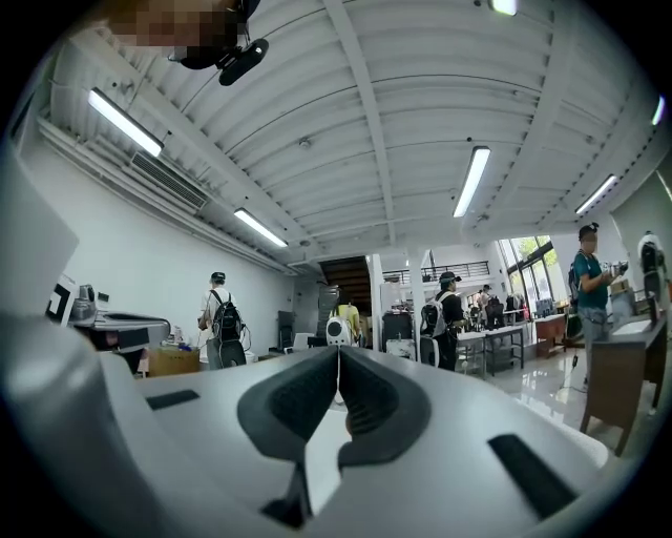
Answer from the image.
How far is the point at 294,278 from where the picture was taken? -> around 5.093 metres
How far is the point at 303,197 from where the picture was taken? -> around 2.215 metres
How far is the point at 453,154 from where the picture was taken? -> around 1.399 metres
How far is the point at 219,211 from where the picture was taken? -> around 2.347 metres
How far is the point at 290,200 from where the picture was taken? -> around 2.273 metres
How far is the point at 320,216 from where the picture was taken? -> around 2.698 metres
